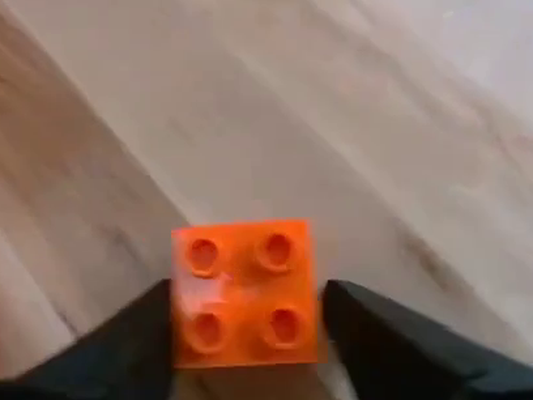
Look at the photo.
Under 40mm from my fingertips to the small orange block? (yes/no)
Yes.
